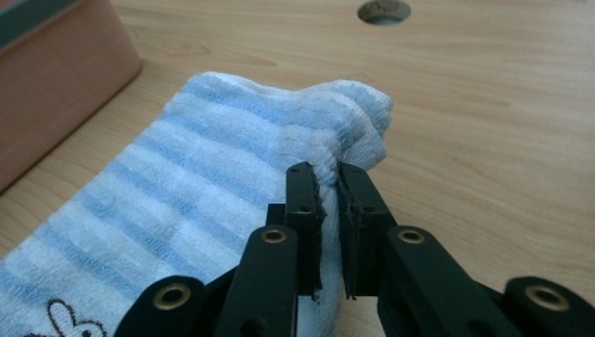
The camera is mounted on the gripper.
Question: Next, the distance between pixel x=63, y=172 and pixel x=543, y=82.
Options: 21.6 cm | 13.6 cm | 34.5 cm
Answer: 34.5 cm

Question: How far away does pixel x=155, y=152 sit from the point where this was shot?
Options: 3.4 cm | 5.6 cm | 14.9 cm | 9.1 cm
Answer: 14.9 cm

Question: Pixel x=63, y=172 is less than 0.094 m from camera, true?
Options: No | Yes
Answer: No

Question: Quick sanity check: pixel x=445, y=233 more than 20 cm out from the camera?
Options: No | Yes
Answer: No

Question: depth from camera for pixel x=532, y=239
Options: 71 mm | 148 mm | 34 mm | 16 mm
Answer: 148 mm

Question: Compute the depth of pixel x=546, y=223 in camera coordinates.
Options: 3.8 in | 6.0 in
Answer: 6.0 in

